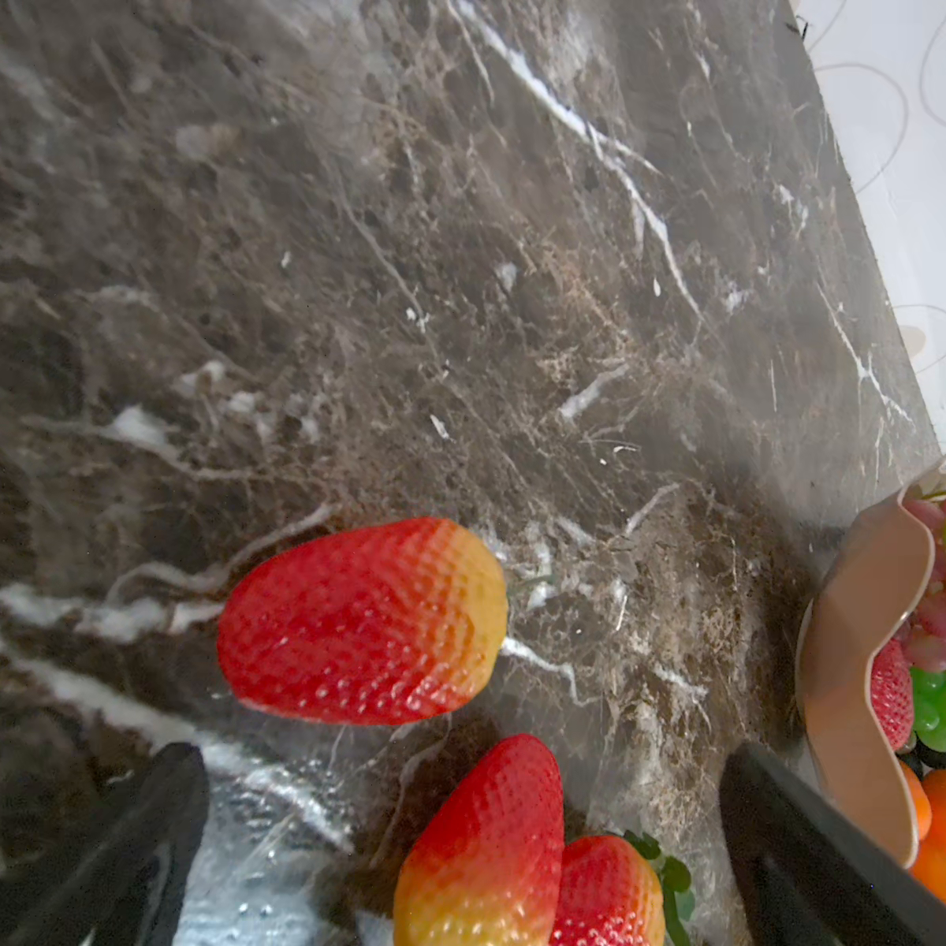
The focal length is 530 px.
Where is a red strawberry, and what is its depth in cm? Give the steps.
Location: (360, 632)
Edge pixels: (218, 656), (507, 603)
Apparent size = √((507 − 218)² + (656 − 603)²) = 294 px
Real size ≈ 5.8 cm
Distance from the camera = focal length × real size ÷ apparent size = 530 × 5.8 ÷ 294 = 10.5 cm
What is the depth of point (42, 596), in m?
0.09
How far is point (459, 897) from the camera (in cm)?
11.8
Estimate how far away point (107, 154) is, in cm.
9.5
